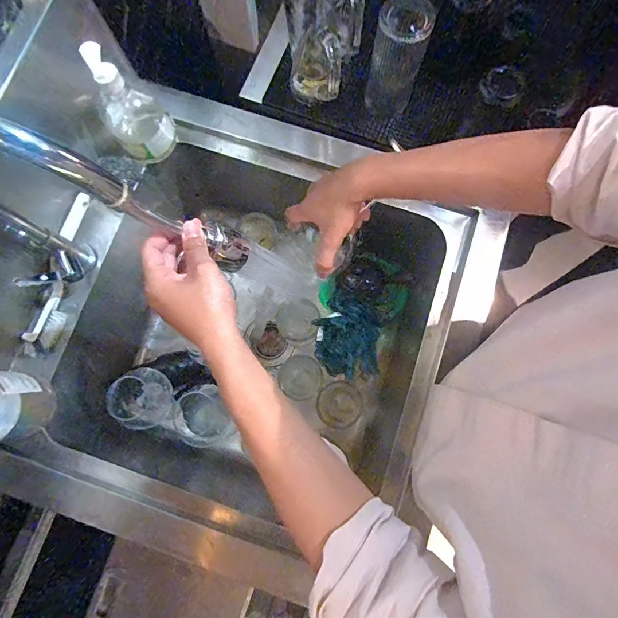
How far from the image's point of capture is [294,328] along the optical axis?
31.15 inches

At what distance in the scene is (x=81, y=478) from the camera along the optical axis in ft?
1.694

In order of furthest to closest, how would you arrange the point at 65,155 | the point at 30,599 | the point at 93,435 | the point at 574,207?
the point at 30,599 > the point at 93,435 > the point at 574,207 > the point at 65,155

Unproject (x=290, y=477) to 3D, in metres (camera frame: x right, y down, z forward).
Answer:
(-0.015, 0.138, 0.311)

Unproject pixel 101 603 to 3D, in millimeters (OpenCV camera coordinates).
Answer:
(-400, 568, 732)

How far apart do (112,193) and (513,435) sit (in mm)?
365

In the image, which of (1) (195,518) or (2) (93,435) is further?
(2) (93,435)

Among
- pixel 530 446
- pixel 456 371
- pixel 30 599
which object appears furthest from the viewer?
pixel 30 599

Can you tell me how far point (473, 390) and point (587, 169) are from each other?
21.2 centimetres

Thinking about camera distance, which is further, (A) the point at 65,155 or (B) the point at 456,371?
(B) the point at 456,371

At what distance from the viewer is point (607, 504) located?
0.687ft

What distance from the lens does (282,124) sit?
1.997ft

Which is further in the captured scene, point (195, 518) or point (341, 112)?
point (341, 112)

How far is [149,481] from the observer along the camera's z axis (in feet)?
1.737

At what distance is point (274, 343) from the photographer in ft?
2.666

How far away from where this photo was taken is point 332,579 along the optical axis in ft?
0.893

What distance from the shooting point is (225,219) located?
2.678ft

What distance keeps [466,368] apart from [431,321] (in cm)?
18.6

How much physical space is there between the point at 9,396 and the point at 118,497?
0.625ft

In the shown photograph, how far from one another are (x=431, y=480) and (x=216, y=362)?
226mm

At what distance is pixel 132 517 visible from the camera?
0.505 metres

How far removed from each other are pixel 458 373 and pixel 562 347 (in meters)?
0.121

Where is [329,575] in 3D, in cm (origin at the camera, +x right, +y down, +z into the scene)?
(1.5, 19.2, 27.3)
